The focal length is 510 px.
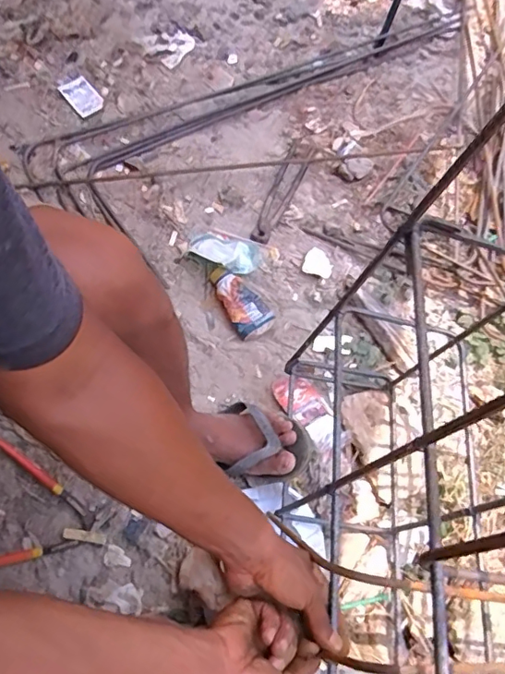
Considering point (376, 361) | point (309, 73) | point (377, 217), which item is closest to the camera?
point (376, 361)

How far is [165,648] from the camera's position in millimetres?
395

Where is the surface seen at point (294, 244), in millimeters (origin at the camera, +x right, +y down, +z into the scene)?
(79, -172, 982)

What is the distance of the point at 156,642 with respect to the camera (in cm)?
39.2

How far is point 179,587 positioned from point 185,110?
88.4cm

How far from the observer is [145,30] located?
1124 millimetres

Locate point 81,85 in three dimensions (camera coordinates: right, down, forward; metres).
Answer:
(-0.339, -0.496, 1.054)

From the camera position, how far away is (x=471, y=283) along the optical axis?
0.922 metres

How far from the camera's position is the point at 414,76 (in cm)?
113.8

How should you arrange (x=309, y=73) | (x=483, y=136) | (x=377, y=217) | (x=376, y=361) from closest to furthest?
(x=483, y=136) → (x=376, y=361) → (x=377, y=217) → (x=309, y=73)

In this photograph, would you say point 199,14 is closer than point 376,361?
No

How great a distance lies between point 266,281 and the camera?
94.1 cm

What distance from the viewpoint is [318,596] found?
0.473 metres

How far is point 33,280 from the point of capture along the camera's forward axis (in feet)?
0.949

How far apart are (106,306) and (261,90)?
0.863 m

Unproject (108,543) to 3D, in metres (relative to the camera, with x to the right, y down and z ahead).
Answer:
(-0.212, 0.305, 0.737)

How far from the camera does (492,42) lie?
3.800ft

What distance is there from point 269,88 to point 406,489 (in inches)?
32.75

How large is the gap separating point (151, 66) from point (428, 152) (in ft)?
1.932

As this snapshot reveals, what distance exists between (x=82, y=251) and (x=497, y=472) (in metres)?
0.729

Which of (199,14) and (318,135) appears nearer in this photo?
(318,135)

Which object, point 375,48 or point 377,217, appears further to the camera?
point 375,48

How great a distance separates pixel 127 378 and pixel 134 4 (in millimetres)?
1086
